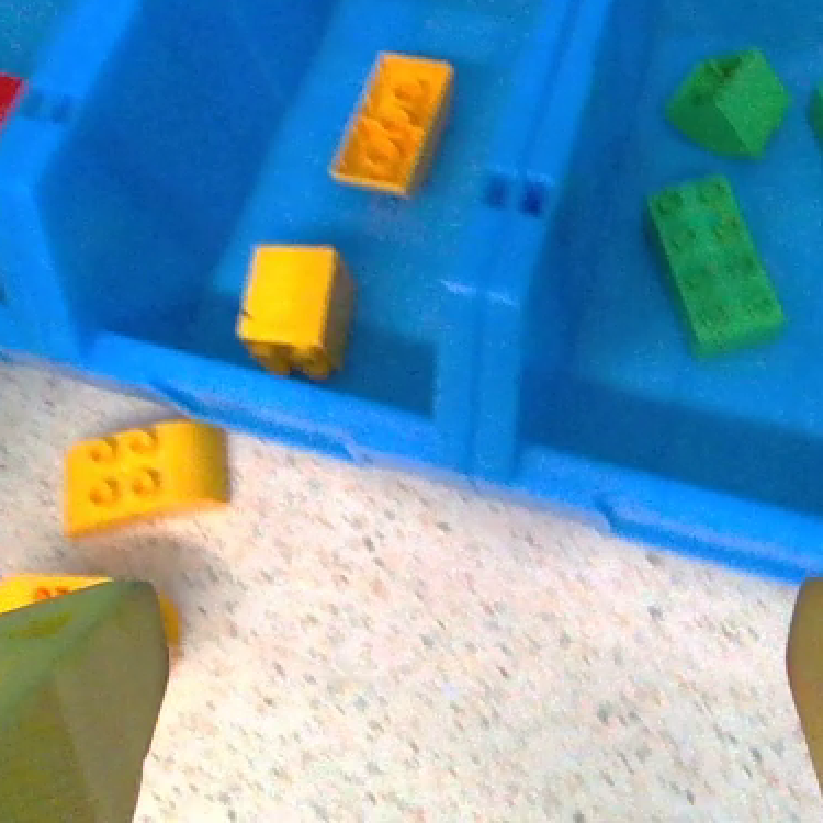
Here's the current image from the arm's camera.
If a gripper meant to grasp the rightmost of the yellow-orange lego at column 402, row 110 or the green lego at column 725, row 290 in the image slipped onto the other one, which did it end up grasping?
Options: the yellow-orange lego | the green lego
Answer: the yellow-orange lego
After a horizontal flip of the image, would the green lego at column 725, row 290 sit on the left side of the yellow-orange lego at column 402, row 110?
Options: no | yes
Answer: yes
